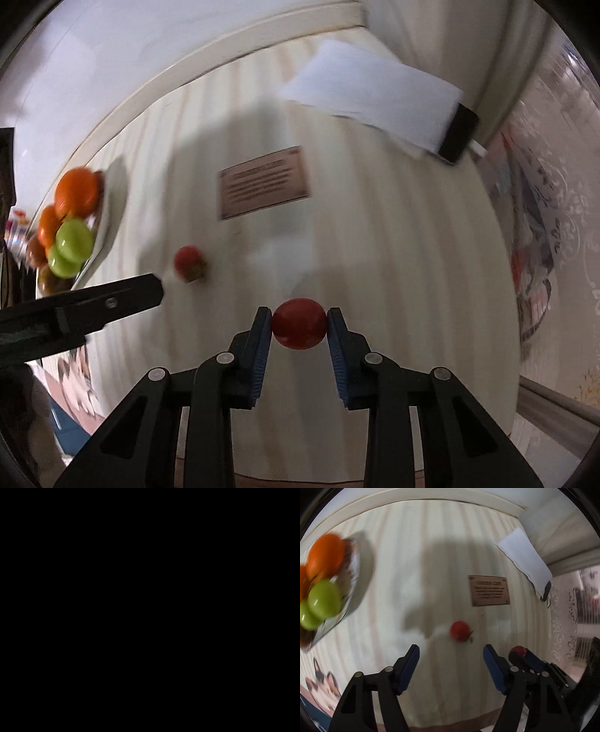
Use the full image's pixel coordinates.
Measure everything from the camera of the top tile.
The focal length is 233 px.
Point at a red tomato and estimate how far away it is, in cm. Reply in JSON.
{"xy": [298, 324], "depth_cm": 10.7}
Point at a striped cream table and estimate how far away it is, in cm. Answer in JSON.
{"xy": [374, 231], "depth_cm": 14.5}
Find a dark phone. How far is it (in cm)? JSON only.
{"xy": [460, 133], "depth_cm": 12.8}
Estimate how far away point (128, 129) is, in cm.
25.7
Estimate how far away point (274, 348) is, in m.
0.147
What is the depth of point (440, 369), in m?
0.063
